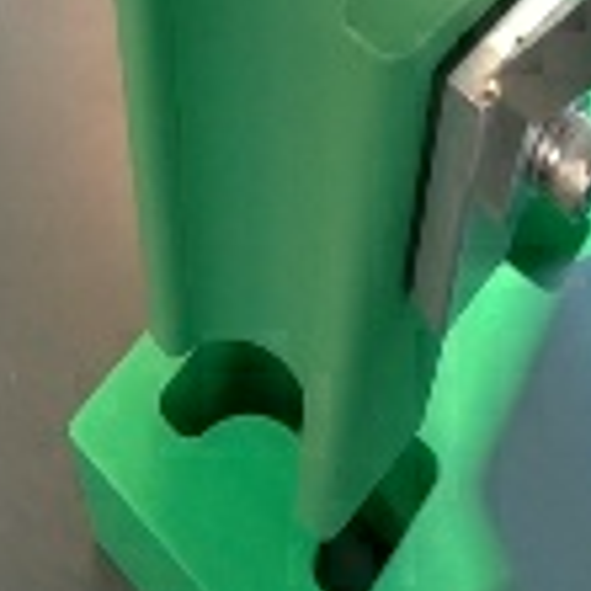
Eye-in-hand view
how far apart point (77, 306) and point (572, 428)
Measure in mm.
Approximately 203 millimetres.
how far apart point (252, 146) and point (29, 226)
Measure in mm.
Approximately 152 millimetres.
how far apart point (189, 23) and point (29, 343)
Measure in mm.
Approximately 145 millimetres.
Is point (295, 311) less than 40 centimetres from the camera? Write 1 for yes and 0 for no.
1
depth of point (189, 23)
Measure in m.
Approximately 0.147 metres.
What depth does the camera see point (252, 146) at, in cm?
Approximately 16.0 centimetres.
